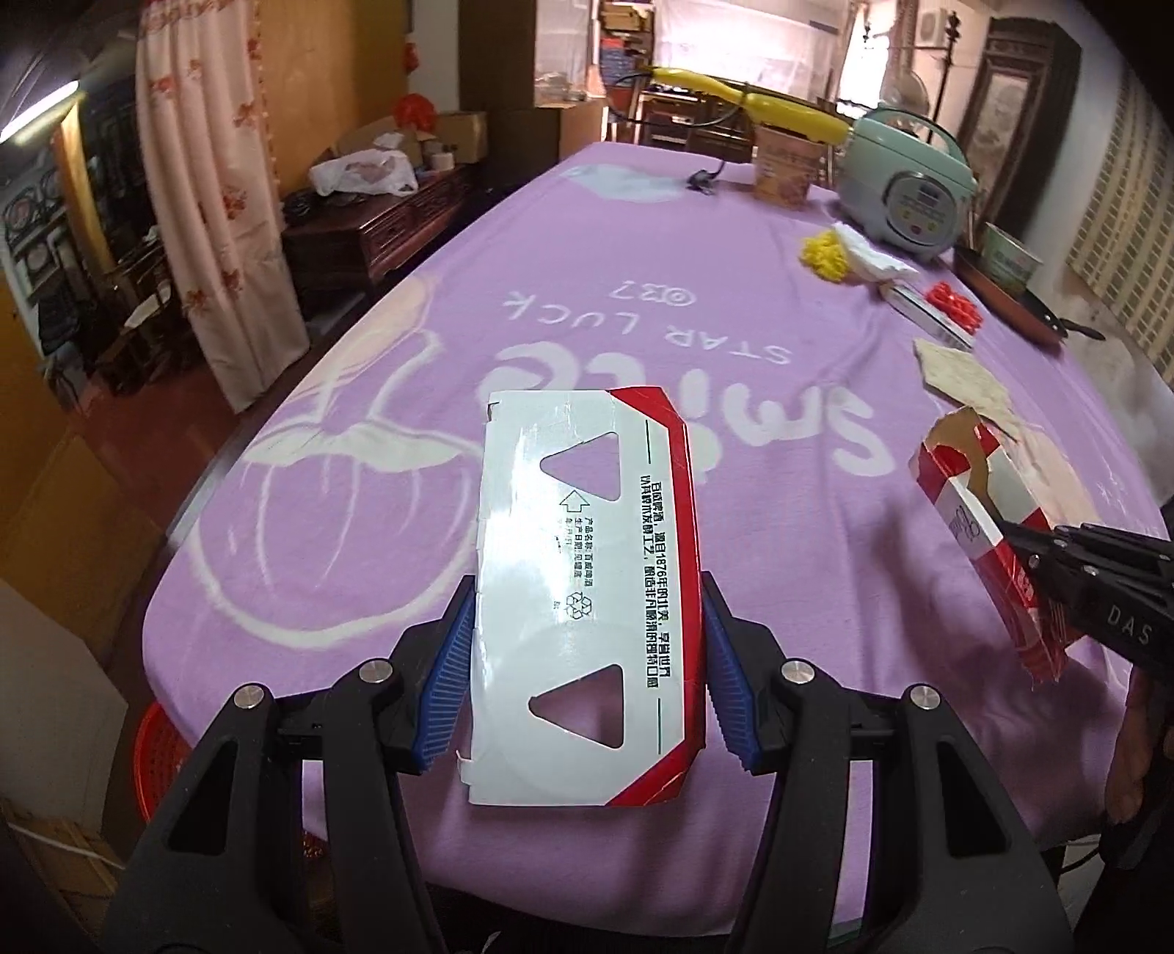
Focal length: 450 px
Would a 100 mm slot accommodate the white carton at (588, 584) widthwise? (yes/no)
yes
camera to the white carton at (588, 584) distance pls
~4.2 in
